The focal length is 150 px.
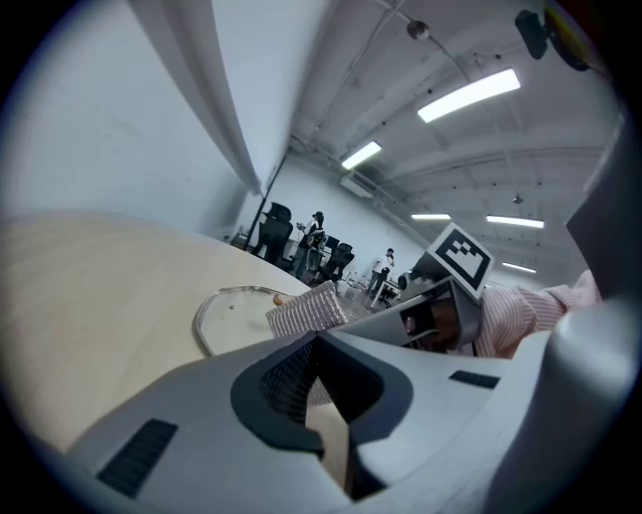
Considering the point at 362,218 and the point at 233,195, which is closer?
the point at 233,195

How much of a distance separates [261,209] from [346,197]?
3527mm

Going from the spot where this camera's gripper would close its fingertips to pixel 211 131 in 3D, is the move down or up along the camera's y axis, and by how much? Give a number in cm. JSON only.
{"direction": "up", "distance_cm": 89.8}

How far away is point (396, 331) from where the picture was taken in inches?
4.23

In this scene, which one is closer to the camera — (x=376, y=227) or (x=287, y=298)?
(x=287, y=298)

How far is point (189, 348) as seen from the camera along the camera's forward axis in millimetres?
145

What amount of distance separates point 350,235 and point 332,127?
3.074m

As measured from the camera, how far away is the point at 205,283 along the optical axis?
0.307m

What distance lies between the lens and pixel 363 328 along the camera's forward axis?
0.388ft

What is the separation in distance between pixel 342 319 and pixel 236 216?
3.016m

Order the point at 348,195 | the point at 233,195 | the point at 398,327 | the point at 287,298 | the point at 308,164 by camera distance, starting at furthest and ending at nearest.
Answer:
the point at 348,195, the point at 308,164, the point at 233,195, the point at 287,298, the point at 398,327

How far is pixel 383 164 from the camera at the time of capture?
327.5 centimetres

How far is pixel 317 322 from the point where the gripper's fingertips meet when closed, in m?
0.043

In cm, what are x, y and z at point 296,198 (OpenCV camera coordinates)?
(-60.5, -157.5, 416.6)

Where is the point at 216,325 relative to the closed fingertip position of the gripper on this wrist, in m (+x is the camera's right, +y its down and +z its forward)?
(-0.178, 0.068, 0.102)

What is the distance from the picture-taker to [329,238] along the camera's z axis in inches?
175.04

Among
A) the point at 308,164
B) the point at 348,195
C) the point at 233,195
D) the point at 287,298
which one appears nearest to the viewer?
the point at 287,298

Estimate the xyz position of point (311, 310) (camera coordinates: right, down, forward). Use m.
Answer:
(-0.006, 0.061, 0.154)

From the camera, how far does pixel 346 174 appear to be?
399.6 cm

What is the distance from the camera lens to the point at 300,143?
3.338 m

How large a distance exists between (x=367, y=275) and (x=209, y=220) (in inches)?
193.80

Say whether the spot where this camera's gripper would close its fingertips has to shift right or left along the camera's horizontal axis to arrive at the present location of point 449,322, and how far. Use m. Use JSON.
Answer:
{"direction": "right", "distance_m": 0.105}

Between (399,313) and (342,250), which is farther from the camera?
(342,250)

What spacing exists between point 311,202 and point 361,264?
2.641 metres

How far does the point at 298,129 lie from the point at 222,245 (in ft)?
11.354

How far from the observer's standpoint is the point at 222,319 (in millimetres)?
233

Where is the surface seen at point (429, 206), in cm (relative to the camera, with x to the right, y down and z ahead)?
(374.9, -157.2, 427.0)
